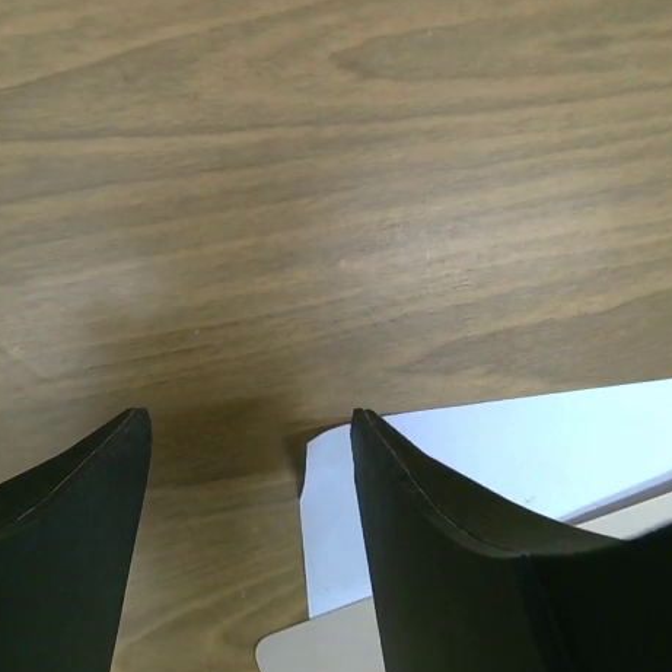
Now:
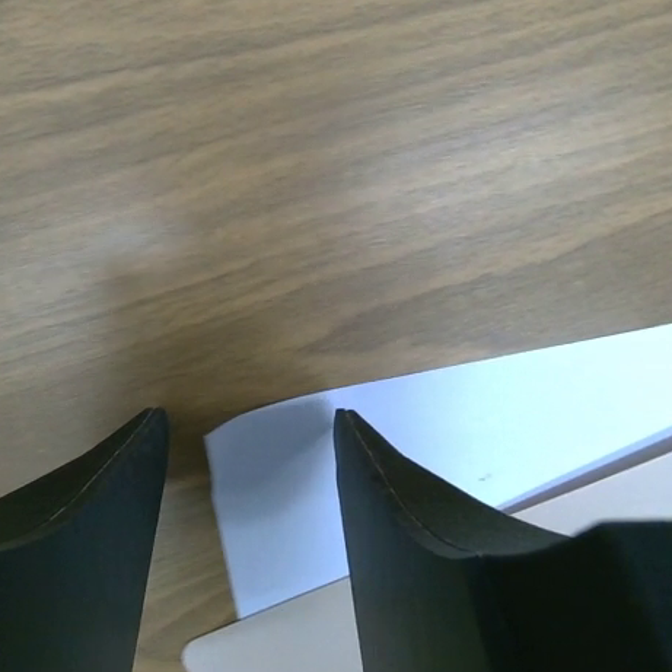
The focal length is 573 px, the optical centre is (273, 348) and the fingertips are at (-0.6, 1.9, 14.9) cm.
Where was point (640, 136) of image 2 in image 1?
out of view
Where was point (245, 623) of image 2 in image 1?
[317, 621]
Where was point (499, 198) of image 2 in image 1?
[546, 261]
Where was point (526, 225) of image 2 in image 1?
[582, 282]
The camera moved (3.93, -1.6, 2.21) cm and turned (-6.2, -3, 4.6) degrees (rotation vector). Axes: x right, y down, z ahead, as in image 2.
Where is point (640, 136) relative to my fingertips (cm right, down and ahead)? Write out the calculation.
Same point in image 1: out of view, so can't triangulate
Depth by eye ≈ 15.0 cm
Right of the camera ≈ 9.8 cm
Down from the camera ≈ -5.6 cm
Offset = (right, down, depth) - fingertips = (9.8, -5.6, 15.0) - (-0.6, 1.9, 14.9) = (10.4, -7.5, 0.1) cm
Is that point where the fingertips would close? no
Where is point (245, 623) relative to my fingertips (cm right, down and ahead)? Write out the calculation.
Same point in image 1: (317, 621)
Lens distortion: small
Corrected for the turn = (317, 621) rotated by (6.2, 3, -4.6) degrees = (363, 545)
Disparity in x = 363 - 245 = 118 px
Pixels from centre = 363 - 273 = 90 px
Depth = (focal length · move right - pixels from centre · move ahead) / disparity = (573 · 3.93 - 90 · 2.21) / 118 = (2251.89 - 198.9) / 118 = 2052.99 / 118 = 17.4 cm
Right of the camera = (x - centre x) · depth / focal length = (245 - 273) · 17.4 / 573 = -0.9 cm
Down from the camera = (y - centre y) · depth / focal length = (623 - 348) · 17.4 / 573 = 8.4 cm
Offset = (right, down, depth) - fingertips = (-0.9, 8.4, 17.4) - (-0.6, 1.9, 14.9) = (-0.3, 6.5, 2.5) cm
Is that point where the fingertips would close? no
